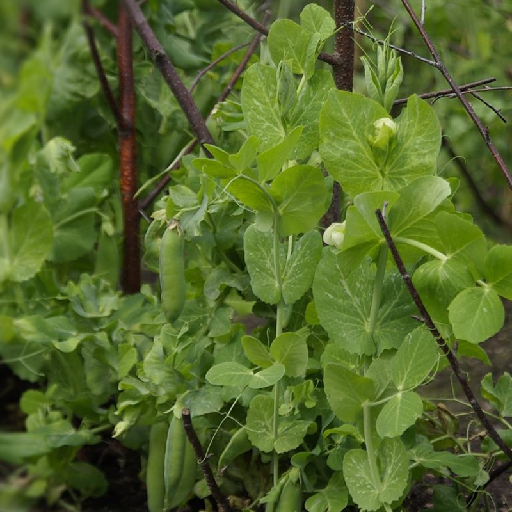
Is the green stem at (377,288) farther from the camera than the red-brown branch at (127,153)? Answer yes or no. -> No
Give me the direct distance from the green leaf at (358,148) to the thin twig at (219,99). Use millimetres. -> 252 mm
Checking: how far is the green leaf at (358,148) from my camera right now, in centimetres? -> 85.4 cm
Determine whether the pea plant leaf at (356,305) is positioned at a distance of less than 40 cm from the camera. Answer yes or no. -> No
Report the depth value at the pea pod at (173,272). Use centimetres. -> 90.5 cm
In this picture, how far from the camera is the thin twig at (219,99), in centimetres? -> 107.6 cm
